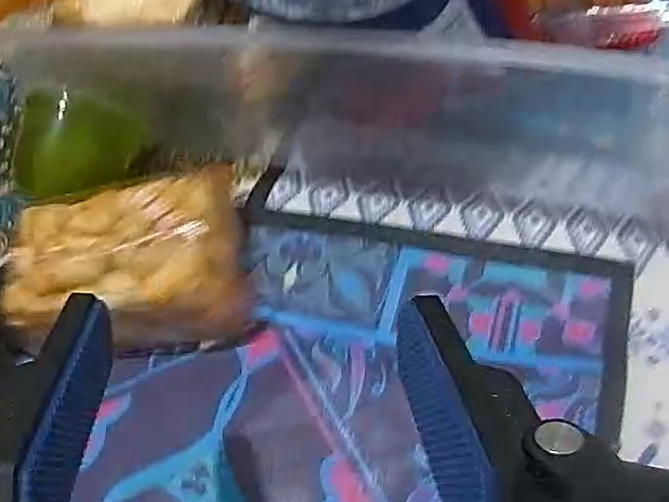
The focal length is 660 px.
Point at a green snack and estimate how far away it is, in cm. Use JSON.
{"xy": [69, 140], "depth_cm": 23.2}
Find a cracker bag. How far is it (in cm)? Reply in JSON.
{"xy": [132, 256], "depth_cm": 18.4}
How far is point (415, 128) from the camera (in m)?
0.187
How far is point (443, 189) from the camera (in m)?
0.209
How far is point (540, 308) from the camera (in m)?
0.172
